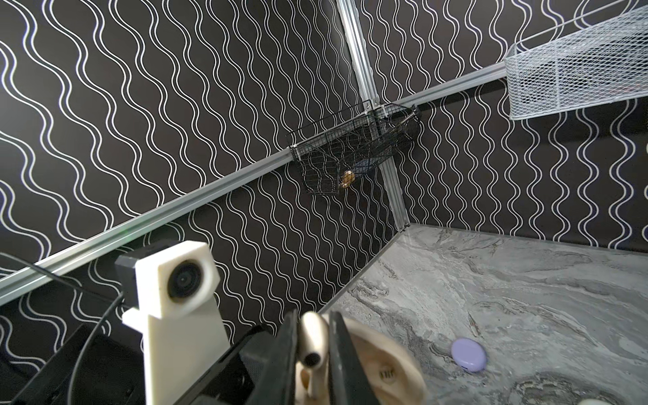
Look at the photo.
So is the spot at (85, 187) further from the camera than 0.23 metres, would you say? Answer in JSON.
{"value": true}

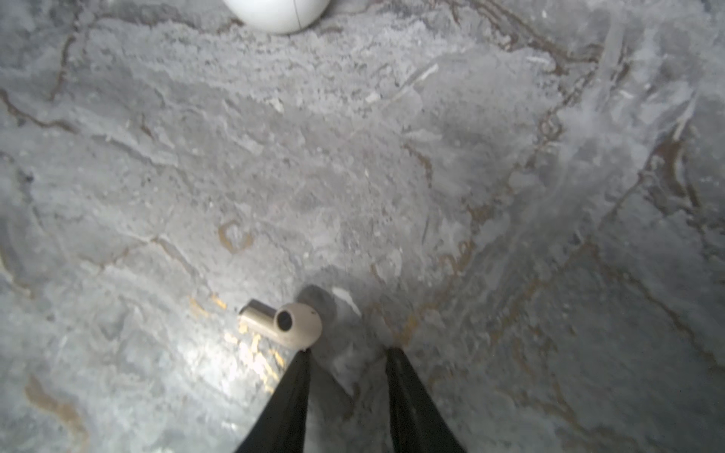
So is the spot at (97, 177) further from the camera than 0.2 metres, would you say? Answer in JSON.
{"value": false}

